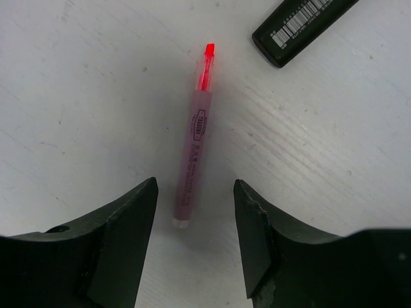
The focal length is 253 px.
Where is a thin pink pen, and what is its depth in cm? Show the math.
Position in the image: (196, 138)
Endpoints: (179, 227), (210, 43)
Span in the image = √((210 − 179)² + (227 − 43)²) = 187 px
Physical span ≈ 10.7 cm
Distance = focal length × physical span / span in the image = 253 × 10.7 / 187 = 14.5 cm
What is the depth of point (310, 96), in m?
0.141
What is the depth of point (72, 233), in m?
0.069
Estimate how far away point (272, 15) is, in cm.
12.7
